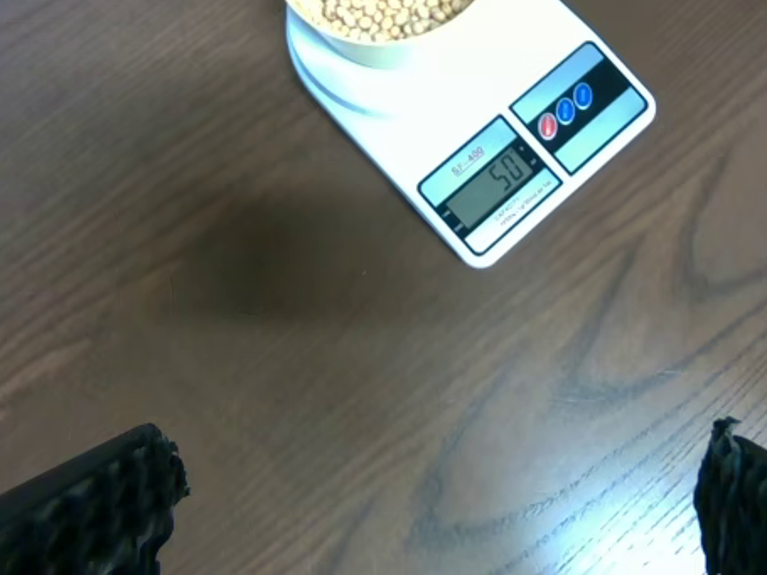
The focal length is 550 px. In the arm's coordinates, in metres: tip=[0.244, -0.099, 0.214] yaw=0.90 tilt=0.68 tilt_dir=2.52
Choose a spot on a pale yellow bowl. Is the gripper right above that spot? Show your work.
Pale yellow bowl: pixel (383, 54)
Going straight down, the gripper lands at: (455, 417)
Error right in the image ~ -0.036 m
Error up in the image ~ 0.182 m
Image right, in the arm's axes = (cos(yaw), sin(yaw)) = (cos(0.90), sin(0.90)) = (0.622, 0.783)
Image up, in the arm's axes = (-sin(yaw), cos(yaw)) = (-0.783, 0.622)
Move = error right * image right + error up * image up = -0.036 * (0.622, 0.783) + 0.182 * (-0.783, 0.622) = (-0.165, 0.085) m
Goal = tip + move = (0.244, -0.099) + (-0.165, 0.085) = (0.079, -0.014) m
Length of the move = sqrt((-0.165)**2 + 0.085**2) = 0.186 m
Lined up (within 0.02 m)? 0.186 >= 0.02, so no
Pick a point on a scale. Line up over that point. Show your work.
Scale: pixel (489, 125)
Going straight down, the gripper lands at: (455, 417)
Error right in the image ~ 0.020 m
Error up in the image ~ 0.166 m
Image right, in the arm's axes = (cos(yaw), sin(yaw)) = (cos(0.90), sin(0.90)) = (0.622, 0.783)
Image up, in the arm's axes = (-sin(yaw), cos(yaw)) = (-0.783, 0.622)
Move = error right * image right + error up * image up = 0.020 * (0.622, 0.783) + 0.166 * (-0.783, 0.622) = (-0.118, 0.119) m
Goal = tip + move = (0.244, -0.099) + (-0.118, 0.119) = (0.126, 0.020) m
Length of the move = sqrt((-0.118)**2 + 0.119**2) = 0.168 m
Lined up to begin with (within 0.02 m)? 0.168 >= 0.02, so no
